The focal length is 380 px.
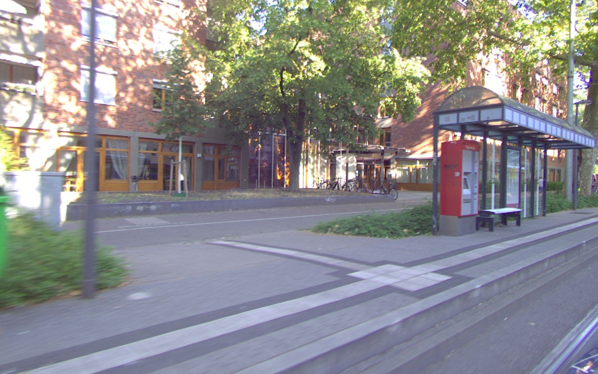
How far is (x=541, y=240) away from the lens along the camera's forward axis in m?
7.29

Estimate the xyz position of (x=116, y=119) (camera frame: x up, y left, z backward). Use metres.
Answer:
(3.49, 9.78, -19.81)

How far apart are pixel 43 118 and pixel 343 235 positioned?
16.8 metres

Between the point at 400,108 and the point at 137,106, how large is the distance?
14.5 metres

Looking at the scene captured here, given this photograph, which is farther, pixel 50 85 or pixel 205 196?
pixel 50 85

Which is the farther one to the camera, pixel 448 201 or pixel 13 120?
pixel 13 120

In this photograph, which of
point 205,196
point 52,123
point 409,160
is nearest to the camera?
point 205,196

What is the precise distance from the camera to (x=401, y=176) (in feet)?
132

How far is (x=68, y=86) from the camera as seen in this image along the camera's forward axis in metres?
18.2

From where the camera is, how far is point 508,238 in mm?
7452

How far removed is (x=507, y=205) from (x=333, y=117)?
32.9 feet

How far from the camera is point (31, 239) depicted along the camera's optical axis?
4861mm

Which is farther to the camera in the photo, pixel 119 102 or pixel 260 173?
pixel 260 173

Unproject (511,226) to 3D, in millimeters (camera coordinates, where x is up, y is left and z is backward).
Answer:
(-923, -5155, -9549)

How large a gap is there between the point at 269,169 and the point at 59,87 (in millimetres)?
16113

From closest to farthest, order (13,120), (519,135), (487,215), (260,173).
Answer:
(487,215) → (519,135) → (13,120) → (260,173)

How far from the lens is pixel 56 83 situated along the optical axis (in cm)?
1781

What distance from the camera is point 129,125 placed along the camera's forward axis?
20309 mm

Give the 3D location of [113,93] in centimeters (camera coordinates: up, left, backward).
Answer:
(481, 996, -1982)

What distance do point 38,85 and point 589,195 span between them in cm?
2795

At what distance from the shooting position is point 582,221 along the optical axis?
10.8 m

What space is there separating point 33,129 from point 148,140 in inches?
282

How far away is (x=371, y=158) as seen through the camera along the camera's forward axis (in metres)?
40.4
